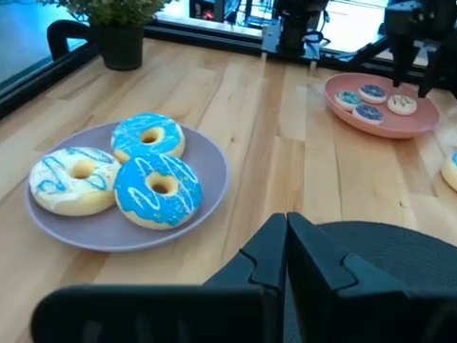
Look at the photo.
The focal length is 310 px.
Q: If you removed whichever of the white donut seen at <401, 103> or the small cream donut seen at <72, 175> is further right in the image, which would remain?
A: the small cream donut
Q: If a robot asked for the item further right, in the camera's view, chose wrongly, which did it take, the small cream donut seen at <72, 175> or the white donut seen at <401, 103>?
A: the small cream donut
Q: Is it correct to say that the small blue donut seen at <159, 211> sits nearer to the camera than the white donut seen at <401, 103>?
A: yes
